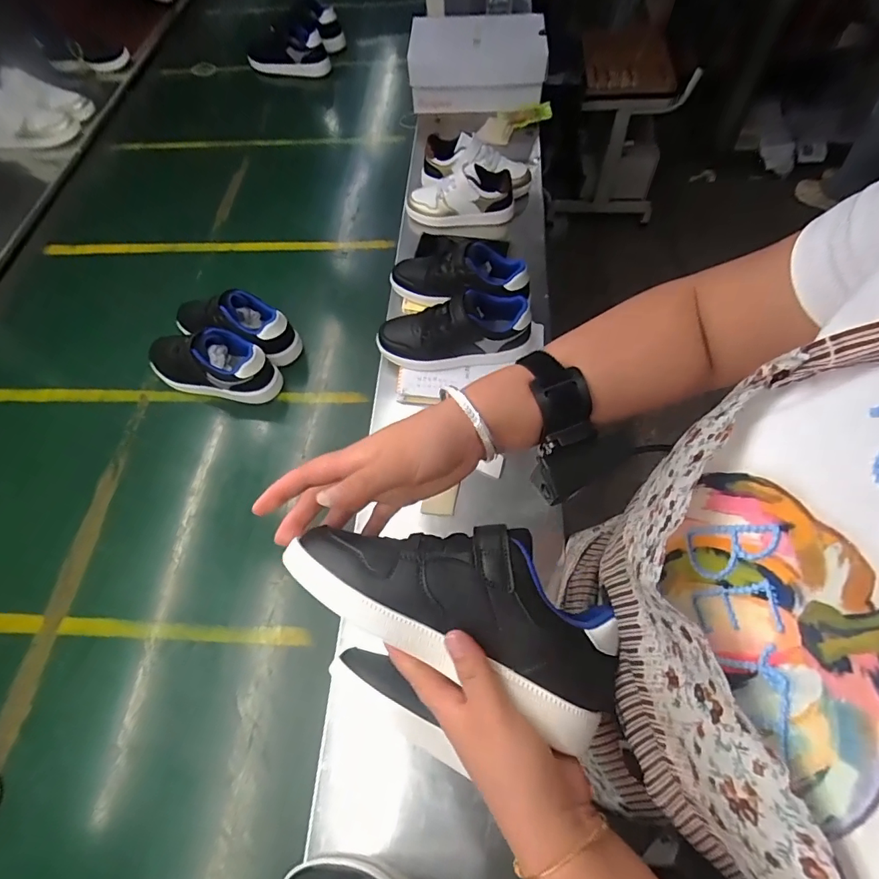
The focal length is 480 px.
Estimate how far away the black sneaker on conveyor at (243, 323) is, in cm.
76.8
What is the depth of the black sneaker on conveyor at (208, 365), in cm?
73.4
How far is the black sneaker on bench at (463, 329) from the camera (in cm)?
70.2
